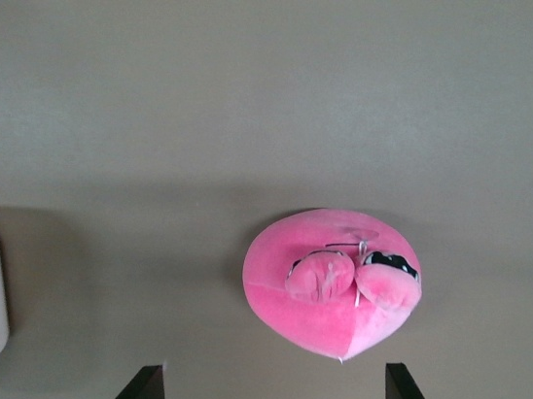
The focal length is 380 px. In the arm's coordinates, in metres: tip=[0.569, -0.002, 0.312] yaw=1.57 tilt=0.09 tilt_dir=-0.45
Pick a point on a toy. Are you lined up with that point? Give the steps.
Toy: at (333, 276)
Where the gripper would land: (291, 272)
Error right in the image ≈ 0.034 m
Error up in the image ≈ 0.001 m
Image right, in the arm's axes = (cos(yaw), sin(yaw)) = (cos(1.57), sin(1.57)) = (0.001, 1.000)
Image up, in the arm's axes = (-sin(yaw), cos(yaw)) = (-1.000, 0.001)
Move = error right * image right + error up * image up = 0.034 * (0.001, 1.000) + 0.001 * (-1.000, 0.001) = (-0.001, 0.034) m
New position = tip + move = (0.569, -0.002) + (-0.001, 0.034) = (0.568, 0.032) m
Length of the move = sqrt((-0.001)^2 + 0.034^2) = 0.034 m
Lined up (within 0.02 m)? 0.034 >= 0.02, so no
